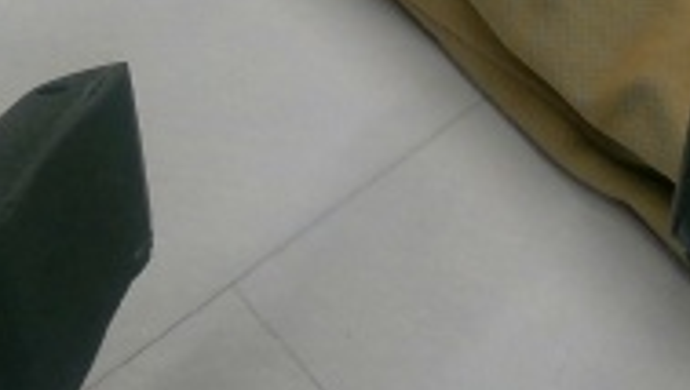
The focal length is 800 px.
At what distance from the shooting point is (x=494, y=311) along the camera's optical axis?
157 mm

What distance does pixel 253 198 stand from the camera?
6.34 inches

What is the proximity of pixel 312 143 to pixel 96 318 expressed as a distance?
81 mm

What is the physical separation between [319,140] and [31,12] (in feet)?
0.227

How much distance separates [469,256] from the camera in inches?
6.39

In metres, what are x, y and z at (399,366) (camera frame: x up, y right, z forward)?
(-0.032, 0.010, 0.149)

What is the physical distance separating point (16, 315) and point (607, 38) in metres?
0.125

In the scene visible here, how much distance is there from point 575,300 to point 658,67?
0.163ft

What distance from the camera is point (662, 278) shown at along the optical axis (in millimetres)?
167

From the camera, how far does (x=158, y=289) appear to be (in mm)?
149

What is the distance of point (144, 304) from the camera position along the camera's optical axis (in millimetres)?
147

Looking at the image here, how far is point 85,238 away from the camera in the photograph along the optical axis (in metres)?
0.093

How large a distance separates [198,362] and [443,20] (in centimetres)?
9.3

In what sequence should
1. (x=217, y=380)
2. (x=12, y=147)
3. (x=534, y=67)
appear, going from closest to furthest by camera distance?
(x=12, y=147) < (x=217, y=380) < (x=534, y=67)

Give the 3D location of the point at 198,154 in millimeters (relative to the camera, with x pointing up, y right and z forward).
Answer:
(8, -30, 164)

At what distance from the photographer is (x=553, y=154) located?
0.571ft

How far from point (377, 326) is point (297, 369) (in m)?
0.018

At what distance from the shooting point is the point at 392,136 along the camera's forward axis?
17.4 cm

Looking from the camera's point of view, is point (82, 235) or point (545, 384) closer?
point (82, 235)

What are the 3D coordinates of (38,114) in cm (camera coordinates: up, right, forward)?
(0.9, -3.5, 9.2)

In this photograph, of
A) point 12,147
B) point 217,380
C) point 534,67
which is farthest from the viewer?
point 534,67

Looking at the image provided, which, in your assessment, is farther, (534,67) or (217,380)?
(534,67)

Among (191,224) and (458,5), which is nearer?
(191,224)
